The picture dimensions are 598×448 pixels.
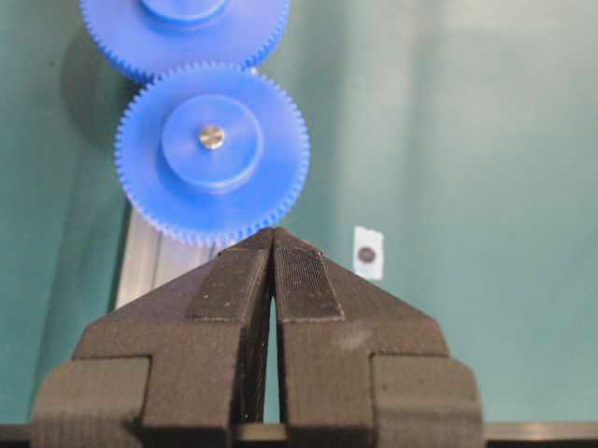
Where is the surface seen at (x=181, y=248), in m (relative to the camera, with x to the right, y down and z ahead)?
(-0.057, 0.015, 0.318)

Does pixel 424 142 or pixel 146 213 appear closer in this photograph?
pixel 146 213

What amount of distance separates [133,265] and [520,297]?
0.724 ft

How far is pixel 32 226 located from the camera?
1.095ft

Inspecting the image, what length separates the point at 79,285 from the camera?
0.329 meters

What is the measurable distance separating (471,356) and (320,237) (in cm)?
10.9

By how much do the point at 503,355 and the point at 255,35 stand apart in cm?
22.6

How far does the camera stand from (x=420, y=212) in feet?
1.150

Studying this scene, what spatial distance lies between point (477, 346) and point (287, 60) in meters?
0.203

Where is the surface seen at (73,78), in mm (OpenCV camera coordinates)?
(-128, -84, 353)

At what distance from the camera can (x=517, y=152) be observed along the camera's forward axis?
0.362 m

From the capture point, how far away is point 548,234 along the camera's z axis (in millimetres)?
353

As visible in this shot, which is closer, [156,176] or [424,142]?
[156,176]

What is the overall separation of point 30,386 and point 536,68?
13.91 inches

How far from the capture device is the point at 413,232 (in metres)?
0.348

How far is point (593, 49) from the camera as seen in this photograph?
0.382 m

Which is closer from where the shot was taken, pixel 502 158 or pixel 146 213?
pixel 146 213

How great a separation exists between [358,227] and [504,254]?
0.088 meters

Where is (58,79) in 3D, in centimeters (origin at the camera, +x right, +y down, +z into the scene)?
(-13.7, -8.3, 35.2)

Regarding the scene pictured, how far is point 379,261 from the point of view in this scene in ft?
1.126

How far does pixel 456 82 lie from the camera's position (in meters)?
0.368
